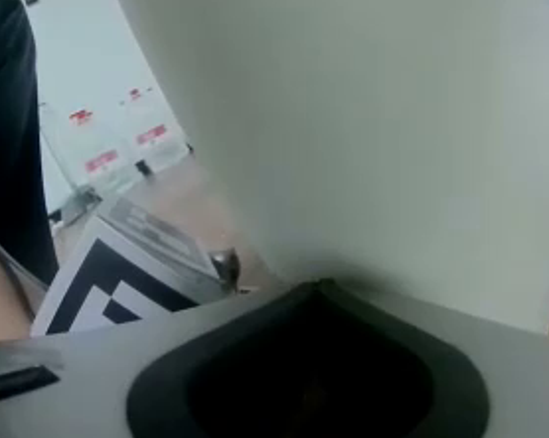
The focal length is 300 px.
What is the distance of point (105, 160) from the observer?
1858mm

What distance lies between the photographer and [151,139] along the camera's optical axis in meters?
2.001

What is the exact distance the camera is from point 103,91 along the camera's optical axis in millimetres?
1871

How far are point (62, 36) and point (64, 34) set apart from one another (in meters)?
0.020

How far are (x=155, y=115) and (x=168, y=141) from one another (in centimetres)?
20.6

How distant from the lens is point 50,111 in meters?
1.767

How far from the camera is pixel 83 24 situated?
1692 millimetres

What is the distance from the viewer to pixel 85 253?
0.446 ft

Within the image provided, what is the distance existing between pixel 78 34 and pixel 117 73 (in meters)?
0.417

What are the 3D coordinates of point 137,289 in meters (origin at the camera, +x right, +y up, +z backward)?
(-0.061, -0.033, -0.135)

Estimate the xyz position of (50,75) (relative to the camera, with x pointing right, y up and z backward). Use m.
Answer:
(-1.595, 0.861, -1.705)

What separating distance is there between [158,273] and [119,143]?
2.105m

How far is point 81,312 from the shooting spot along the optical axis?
0.451 feet

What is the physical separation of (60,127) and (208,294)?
7.548ft

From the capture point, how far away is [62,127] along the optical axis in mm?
1825

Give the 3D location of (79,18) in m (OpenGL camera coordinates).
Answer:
(-1.468, 1.302, -1.670)

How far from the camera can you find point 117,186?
191.3 cm
